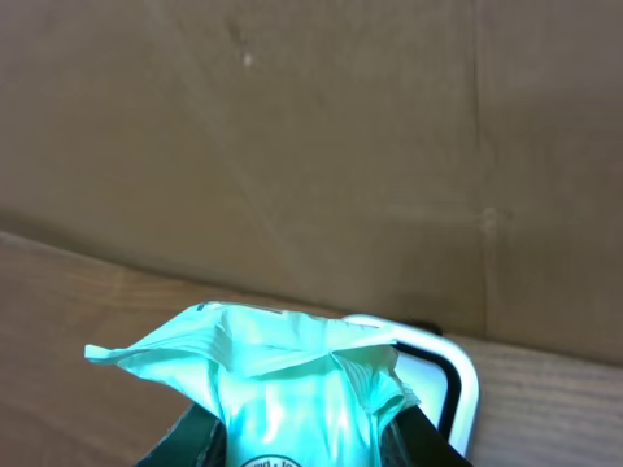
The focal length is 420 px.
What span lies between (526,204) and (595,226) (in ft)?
0.10

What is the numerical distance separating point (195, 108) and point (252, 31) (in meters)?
0.07

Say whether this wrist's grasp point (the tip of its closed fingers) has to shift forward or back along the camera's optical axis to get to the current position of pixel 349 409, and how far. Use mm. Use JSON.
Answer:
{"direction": "back", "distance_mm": 29}

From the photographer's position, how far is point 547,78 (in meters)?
0.15

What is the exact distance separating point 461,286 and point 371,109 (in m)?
0.14

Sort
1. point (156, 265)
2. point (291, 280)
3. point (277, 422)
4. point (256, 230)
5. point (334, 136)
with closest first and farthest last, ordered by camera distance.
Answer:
point (277, 422), point (334, 136), point (256, 230), point (291, 280), point (156, 265)

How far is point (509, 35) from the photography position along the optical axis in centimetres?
14.3

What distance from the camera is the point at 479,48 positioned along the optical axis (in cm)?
15.0

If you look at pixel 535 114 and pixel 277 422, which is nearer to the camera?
pixel 277 422

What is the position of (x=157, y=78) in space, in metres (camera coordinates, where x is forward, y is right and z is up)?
(0.226, -0.084, 0.084)

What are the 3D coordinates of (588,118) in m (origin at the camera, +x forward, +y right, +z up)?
(0.156, 0.102, 0.042)

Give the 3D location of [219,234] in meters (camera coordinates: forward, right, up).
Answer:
(0.341, -0.074, 0.000)

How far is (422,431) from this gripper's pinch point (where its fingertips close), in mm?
37

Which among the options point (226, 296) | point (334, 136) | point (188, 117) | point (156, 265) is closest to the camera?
point (334, 136)

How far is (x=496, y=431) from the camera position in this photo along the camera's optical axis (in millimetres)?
264

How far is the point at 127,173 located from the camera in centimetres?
32.4

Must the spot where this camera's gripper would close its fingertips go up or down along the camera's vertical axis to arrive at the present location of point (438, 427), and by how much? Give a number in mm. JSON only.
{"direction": "down", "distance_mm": 59}

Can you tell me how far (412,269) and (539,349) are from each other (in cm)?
10.5

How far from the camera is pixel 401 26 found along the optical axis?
15.5 cm

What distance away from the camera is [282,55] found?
0.604 feet

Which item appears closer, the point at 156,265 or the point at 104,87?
the point at 104,87

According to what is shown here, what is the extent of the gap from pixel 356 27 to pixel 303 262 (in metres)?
0.19

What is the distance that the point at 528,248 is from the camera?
22.0 cm

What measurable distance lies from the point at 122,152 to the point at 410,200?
20.9 cm

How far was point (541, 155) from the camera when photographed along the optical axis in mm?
174

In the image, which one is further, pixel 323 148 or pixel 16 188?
pixel 16 188

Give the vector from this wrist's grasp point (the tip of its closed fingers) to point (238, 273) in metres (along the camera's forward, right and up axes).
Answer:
(0.291, -0.065, -0.002)
